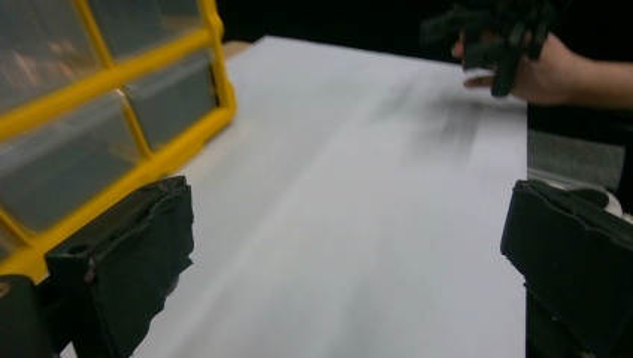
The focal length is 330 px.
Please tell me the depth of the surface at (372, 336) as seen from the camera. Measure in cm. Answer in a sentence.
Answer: The z-distance from the camera to the surface at (372, 336) is 22.4 centimeters.
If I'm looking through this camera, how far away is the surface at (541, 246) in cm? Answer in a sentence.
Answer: The distance from the camera to the surface at (541, 246) is 7.7 centimeters.
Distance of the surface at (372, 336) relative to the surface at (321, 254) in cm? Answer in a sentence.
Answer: The distance of the surface at (321, 254) from the surface at (372, 336) is about 7.7 centimeters.
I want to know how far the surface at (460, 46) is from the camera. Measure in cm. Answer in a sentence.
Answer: The distance from the camera to the surface at (460, 46) is 40.8 centimeters.
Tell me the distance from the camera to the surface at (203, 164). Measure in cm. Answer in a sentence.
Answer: The distance from the camera to the surface at (203, 164) is 36.5 centimeters.
